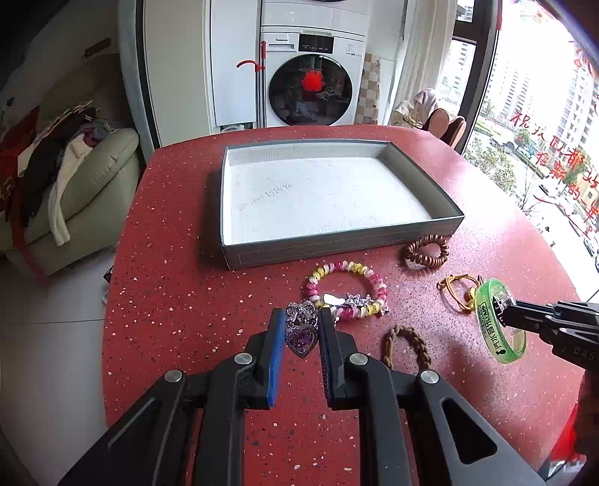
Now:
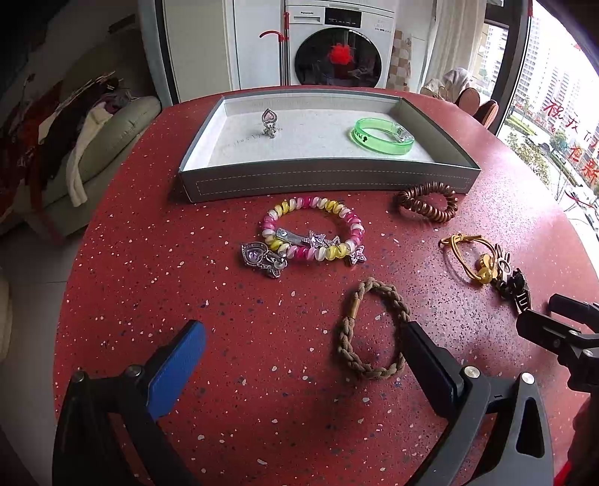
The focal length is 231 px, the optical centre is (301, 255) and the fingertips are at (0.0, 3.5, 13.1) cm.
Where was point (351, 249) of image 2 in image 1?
[382, 305]
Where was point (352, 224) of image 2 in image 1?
[376, 283]
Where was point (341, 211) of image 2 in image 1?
[366, 272]
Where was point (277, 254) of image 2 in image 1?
[326, 315]
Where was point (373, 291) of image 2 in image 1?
[400, 333]
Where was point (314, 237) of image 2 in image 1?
[352, 298]
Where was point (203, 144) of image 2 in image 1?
[225, 206]
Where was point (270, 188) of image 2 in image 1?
[304, 255]
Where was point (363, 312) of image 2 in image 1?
[395, 349]
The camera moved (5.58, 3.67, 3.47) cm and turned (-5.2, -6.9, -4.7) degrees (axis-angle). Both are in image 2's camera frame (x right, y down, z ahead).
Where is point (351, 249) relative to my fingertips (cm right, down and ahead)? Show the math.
Match in image 1: (382, 305)
Lens distortion: too large to triangulate
Depth by eye ≈ 14.5 cm
Right of the camera = (x - centre x) · depth / focal length = (351 - 301) · 14.5 / 231 = 3.1 cm
Down from the camera = (y - centre y) · depth / focal length = (249 - 255) · 14.5 / 231 = -0.4 cm
From the fingertips = (right, down, depth) - fingertips = (3.1, -0.4, 14.5) - (0.0, 3.5, 13.1) = (3.1, -3.9, 1.4) cm
Between the fingers? no
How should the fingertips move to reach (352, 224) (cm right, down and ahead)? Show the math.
Match in image 1: (376, 283)
Lens distortion: small
Corrected for the turn = (376, 283) rotated by (5.2, 6.9, 4.7) degrees = (406, 270)
Parallax in x = 406 - 352 = 54 px
Pixels from centre = 406 - 301 = 105 px
Depth = (focal length · move right - pixels from centre · move ahead) / parallax = (231 · 5.58 - 105 · 3.47) / 54 = (1288.98 - 364.35) / 54 = 924.63 / 54 = 17.1 cm
Right of the camera = (x - centre x) · depth / focal length = (352 - 301) · 17.1 / 231 = 3.8 cm
Down from the camera = (y - centre y) · depth / focal length = (224 - 255) · 17.1 / 231 = -2.3 cm
From the fingertips = (right, down, depth) - fingertips = (3.8, -2.3, 17.1) - (0.0, 3.5, 13.1) = (3.8, -5.8, 4.0) cm
Between the fingers? no
